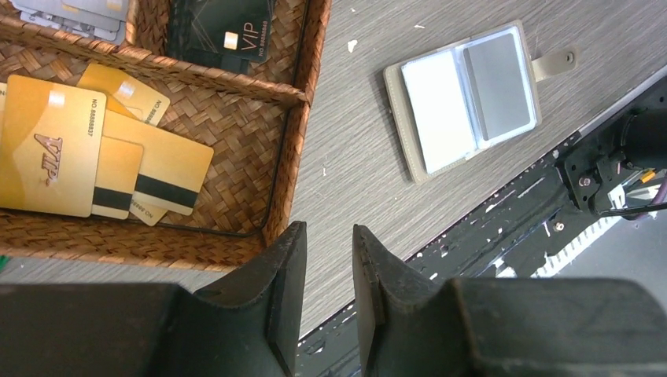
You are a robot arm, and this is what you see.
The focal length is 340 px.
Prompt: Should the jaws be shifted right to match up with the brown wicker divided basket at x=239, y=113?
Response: no

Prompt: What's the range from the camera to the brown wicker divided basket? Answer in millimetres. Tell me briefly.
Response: 258 millimetres, roughly.

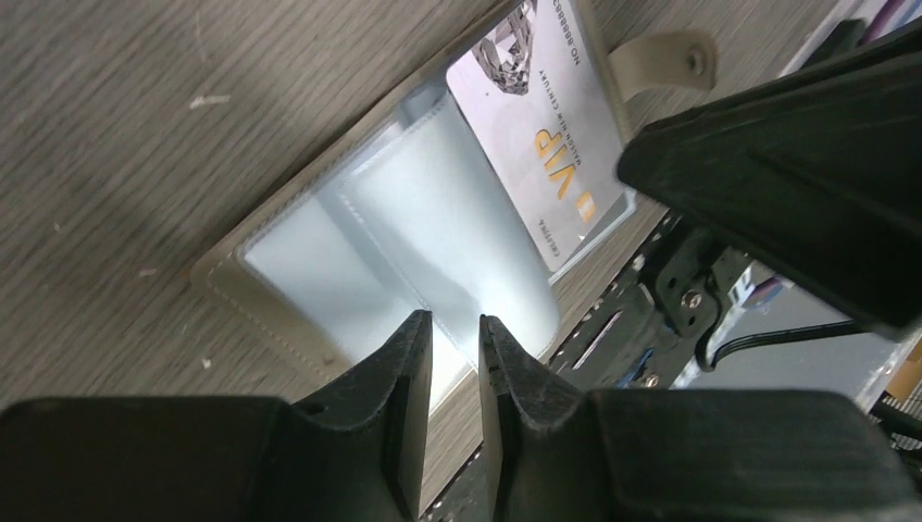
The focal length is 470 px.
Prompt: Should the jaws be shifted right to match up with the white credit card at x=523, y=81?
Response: yes

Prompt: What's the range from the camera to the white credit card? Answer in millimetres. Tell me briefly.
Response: 152 millimetres, roughly.

